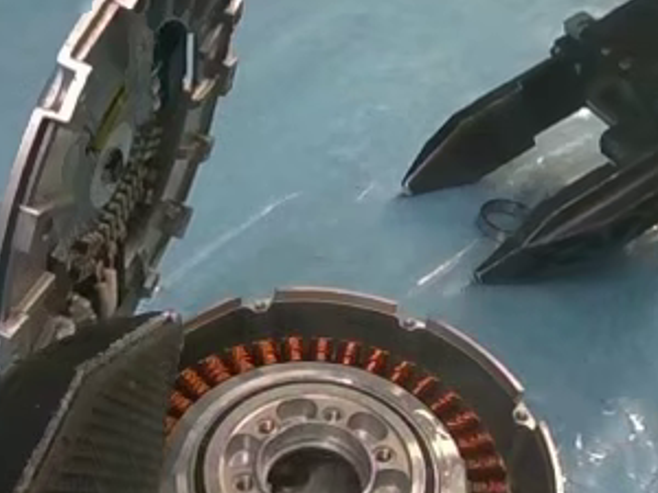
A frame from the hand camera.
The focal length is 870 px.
Determine the distance from the surface at (31, 136) to the surface at (613, 16). (in m) Leave out the unit.
=> 0.209
how far behind the surface at (613, 16), depth-wise, is the surface at (424, 69)? (in m) Leave out the unit.
=> 0.108
Length of the straight line joining the surface at (36, 419) and the surface at (360, 288)? (in m) Leave out the unit.
=> 0.185
Compared with the surface at (36, 419), is the surface at (360, 288) closer to the camera?
=> no
depth of the surface at (402, 415)
(in m) Leave out the unit.
=> 0.179
I want to know how far the surface at (402, 415) is from the surface at (134, 432). (in m) Leave out the unit.
=> 0.097
What's the camera's distance to the surface at (134, 432)? (in m) Leave out the unit.
=> 0.089
